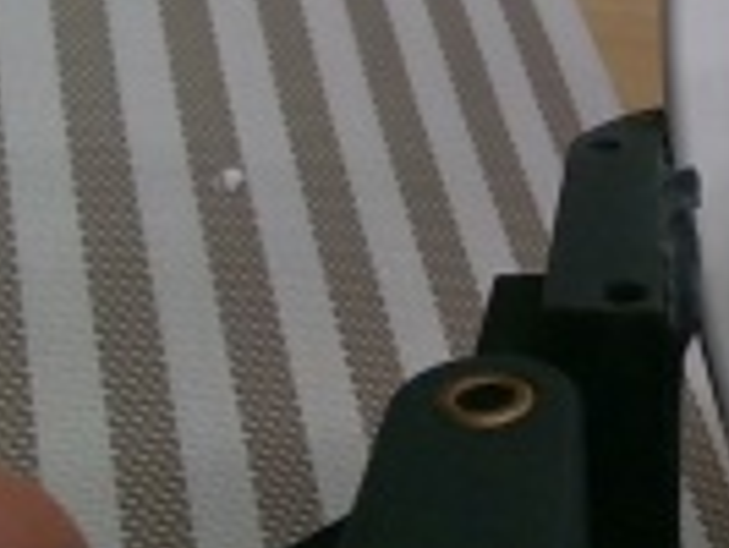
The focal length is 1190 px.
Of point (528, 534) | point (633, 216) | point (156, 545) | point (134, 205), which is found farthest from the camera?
point (134, 205)

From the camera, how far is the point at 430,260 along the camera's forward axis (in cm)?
27.1

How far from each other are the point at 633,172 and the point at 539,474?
1.26 inches

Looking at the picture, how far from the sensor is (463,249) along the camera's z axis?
0.901 feet

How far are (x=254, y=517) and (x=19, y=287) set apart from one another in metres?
0.060

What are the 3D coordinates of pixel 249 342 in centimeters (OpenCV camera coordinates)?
(-2.1, 1.3, 24.7)

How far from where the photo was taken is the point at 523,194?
0.290 metres

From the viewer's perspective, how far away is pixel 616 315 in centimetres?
7.2

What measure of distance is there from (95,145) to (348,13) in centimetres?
7.6

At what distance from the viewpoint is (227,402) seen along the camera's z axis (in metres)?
0.239

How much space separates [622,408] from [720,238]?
2.2 cm

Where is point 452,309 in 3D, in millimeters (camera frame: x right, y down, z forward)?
(20, 8, 265)

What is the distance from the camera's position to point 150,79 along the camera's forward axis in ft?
0.902

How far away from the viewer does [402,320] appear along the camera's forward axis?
260 mm

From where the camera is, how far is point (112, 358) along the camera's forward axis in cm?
23.8

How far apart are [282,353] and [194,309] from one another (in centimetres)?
1.9

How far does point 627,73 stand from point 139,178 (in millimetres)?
138

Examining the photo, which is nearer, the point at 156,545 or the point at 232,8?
the point at 156,545

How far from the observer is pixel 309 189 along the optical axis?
272 mm

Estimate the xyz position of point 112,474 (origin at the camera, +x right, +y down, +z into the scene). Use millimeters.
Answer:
(-41, 34, 226)

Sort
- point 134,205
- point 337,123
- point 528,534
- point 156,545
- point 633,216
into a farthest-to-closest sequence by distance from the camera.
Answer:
point 337,123, point 134,205, point 156,545, point 633,216, point 528,534

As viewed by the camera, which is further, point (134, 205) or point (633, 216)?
point (134, 205)

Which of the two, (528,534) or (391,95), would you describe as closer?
(528,534)
